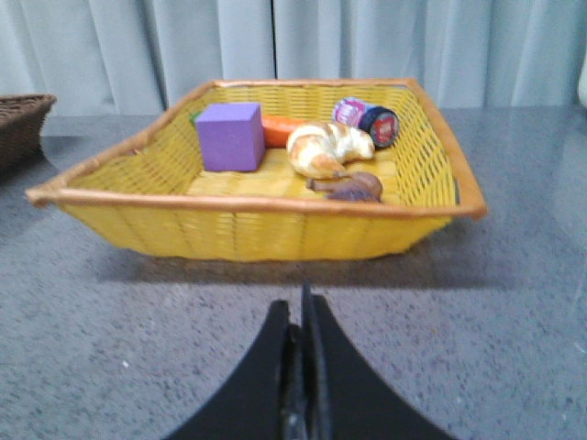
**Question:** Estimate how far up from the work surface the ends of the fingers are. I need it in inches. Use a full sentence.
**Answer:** The tool tip's height over the work surface is 4.2 inches.

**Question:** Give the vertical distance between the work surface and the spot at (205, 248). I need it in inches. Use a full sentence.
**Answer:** The spot at (205, 248) is 1.1 inches above the work surface.

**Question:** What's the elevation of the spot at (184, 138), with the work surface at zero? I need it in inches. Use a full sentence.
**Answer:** Relative to the work surface, the height of the spot at (184, 138) is 1.6 inches.

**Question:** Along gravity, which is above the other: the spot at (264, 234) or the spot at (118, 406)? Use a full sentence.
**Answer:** The one that's higher is the spot at (264, 234).

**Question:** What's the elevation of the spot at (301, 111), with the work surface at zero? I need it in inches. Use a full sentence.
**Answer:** Measured up from the work surface, the spot at (301, 111) is at 1.3 inches.

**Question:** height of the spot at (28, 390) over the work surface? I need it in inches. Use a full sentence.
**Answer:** Measured up from the work surface, the spot at (28, 390) is at 0.0 inches.

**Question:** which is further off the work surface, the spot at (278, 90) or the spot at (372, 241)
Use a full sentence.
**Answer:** Of the spot at (278, 90) and the spot at (372, 241), the spot at (278, 90) is higher.

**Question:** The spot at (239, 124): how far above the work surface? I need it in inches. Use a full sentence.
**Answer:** The spot at (239, 124) is 2.4 inches above the work surface.

